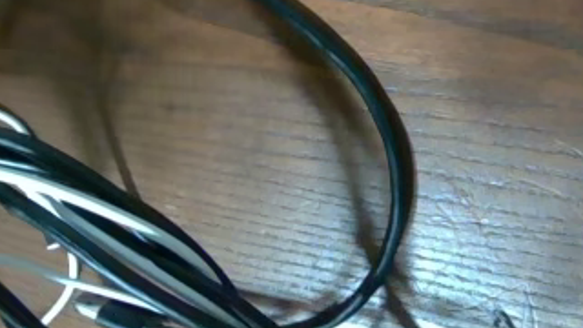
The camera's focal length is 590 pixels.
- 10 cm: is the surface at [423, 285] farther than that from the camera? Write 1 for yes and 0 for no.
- 1
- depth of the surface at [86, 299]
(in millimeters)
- about 238 mm
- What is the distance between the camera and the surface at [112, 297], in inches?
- about 9 in
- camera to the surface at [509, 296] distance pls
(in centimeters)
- about 16 cm
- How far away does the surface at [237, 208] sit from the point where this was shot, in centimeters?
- about 20 cm
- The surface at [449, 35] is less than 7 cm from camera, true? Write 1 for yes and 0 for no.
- 0
